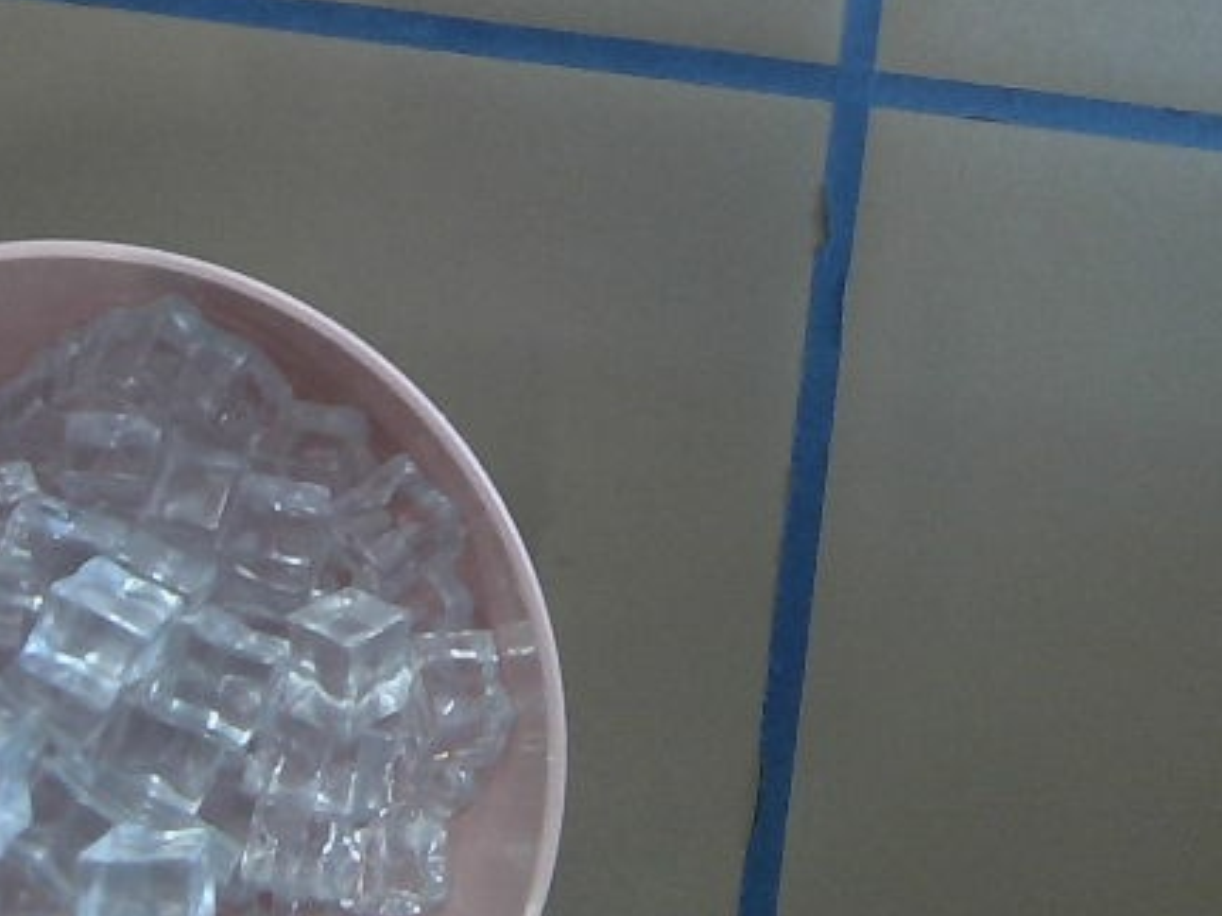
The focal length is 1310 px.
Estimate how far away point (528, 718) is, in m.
0.27
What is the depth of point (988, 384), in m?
0.36
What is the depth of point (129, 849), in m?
0.29
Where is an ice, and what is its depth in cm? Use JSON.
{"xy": [143, 877], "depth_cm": 28.9}
